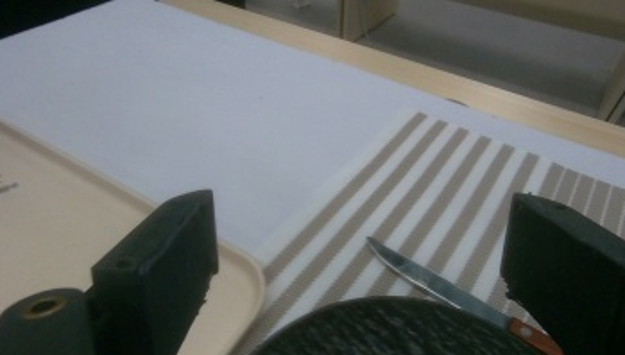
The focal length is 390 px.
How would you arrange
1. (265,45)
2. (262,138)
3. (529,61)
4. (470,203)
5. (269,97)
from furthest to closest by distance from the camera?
(529,61)
(265,45)
(269,97)
(262,138)
(470,203)

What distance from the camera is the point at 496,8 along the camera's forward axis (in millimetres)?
1214

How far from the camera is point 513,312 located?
9.60 inches

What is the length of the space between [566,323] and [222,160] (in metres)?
0.308

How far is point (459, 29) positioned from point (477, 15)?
7.9 cm

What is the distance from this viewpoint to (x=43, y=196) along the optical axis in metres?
0.316

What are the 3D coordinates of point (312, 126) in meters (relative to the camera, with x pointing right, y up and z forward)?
(0.000, 0.050, 0.386)

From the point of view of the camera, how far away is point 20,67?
1.522 ft

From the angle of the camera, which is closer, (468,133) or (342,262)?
(342,262)

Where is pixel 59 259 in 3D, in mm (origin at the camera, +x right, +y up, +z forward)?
(-177, -57, 274)

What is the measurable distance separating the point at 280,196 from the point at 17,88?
336 mm

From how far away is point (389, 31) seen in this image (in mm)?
1583

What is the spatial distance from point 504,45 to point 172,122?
1.290m

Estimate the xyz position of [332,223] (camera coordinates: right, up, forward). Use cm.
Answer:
(1.5, -3.5, 29.8)

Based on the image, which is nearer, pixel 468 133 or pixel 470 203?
pixel 470 203

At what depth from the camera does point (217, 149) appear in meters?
0.362

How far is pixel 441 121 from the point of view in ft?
1.280

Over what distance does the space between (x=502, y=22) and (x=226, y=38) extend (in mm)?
1124

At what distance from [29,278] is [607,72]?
1.475 meters

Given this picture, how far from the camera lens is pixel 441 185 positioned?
0.325 metres

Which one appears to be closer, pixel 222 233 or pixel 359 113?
pixel 222 233

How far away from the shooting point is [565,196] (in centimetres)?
31.4

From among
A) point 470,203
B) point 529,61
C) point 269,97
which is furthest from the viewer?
point 529,61
